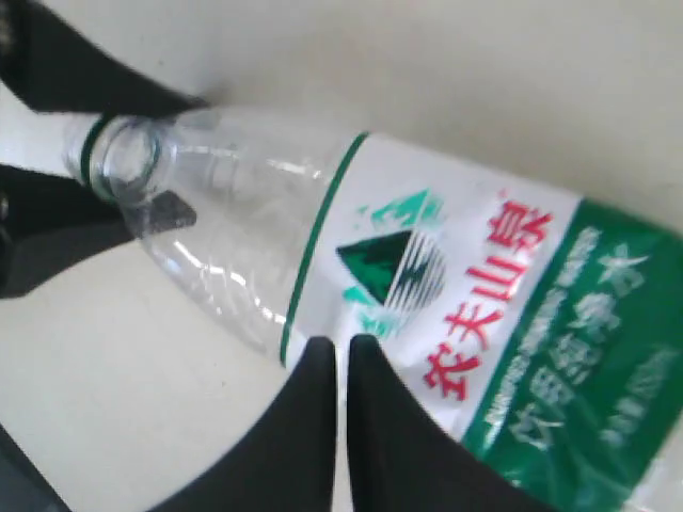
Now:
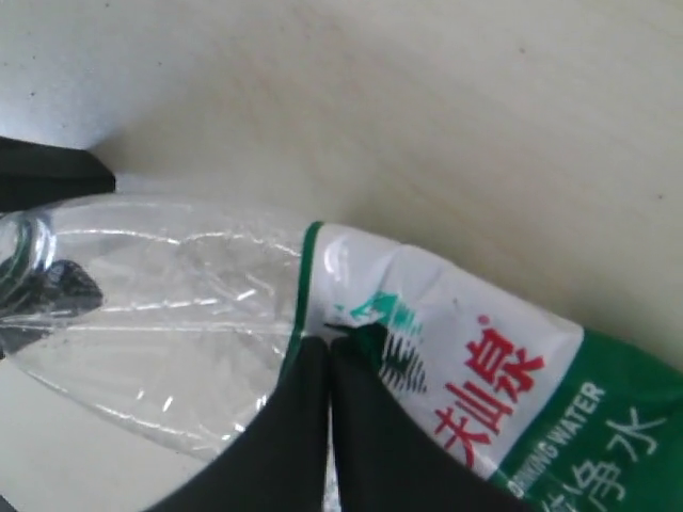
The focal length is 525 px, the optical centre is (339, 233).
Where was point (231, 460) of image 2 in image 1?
on the gripper
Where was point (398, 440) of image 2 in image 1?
on the gripper
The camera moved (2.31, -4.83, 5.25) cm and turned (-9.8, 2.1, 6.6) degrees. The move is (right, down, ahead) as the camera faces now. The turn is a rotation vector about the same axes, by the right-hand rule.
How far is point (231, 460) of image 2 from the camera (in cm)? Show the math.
Same point in image 1: it moves with the camera, so can't triangulate
Depth by eye ≈ 7.0 cm
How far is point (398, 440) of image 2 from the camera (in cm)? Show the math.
Same point in image 1: it moves with the camera, so can't triangulate
Depth by eye ≈ 7.6 cm
